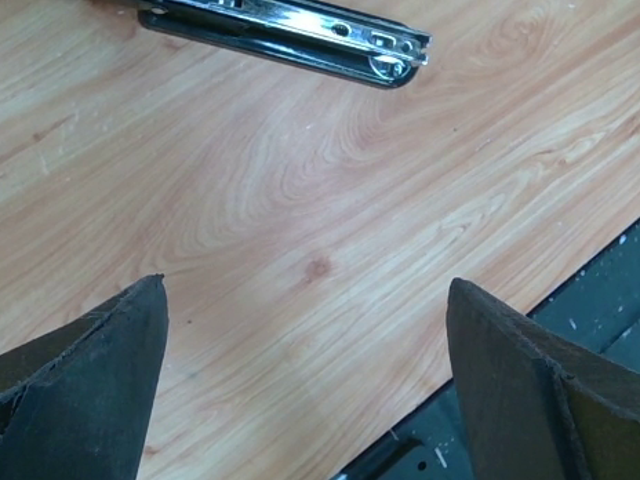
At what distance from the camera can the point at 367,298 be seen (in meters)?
0.354

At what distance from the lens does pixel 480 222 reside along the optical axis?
0.378m

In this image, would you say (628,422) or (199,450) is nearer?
(628,422)

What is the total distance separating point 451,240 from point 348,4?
0.502ft

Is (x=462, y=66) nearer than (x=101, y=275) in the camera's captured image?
No

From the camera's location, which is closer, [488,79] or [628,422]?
[628,422]

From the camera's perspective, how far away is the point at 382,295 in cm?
35.7

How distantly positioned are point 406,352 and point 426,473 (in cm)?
7.9

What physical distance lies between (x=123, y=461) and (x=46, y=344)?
0.032m

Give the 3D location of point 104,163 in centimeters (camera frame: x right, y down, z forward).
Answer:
(-10.4, -3.7, 28.4)

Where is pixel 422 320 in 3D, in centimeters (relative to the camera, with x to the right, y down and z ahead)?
(6.3, 5.0, 37.1)

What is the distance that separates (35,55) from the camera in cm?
26.4

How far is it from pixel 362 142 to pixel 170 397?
0.173 m

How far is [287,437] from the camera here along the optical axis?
13.62 inches

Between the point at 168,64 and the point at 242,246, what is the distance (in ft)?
0.326

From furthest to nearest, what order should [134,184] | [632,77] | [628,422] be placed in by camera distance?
[632,77] > [134,184] > [628,422]

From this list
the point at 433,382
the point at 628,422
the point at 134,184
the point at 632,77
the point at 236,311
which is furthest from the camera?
the point at 632,77

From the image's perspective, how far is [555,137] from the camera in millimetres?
392

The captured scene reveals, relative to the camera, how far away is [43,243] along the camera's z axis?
278mm

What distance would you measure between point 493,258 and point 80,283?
0.813 feet

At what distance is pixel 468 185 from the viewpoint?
1.213 feet

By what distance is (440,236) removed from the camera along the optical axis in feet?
1.206

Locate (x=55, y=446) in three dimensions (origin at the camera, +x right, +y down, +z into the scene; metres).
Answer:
(-0.037, 0.029, 0.083)
